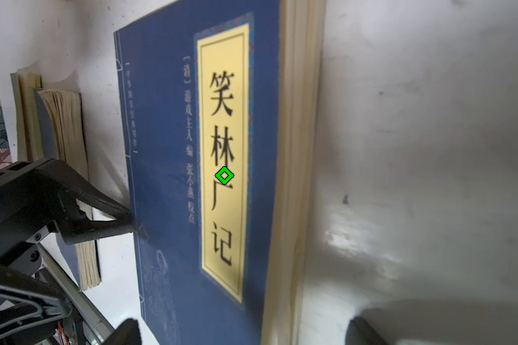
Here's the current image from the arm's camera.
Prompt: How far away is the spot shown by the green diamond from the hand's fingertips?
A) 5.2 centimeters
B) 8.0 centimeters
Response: A) 5.2 centimeters

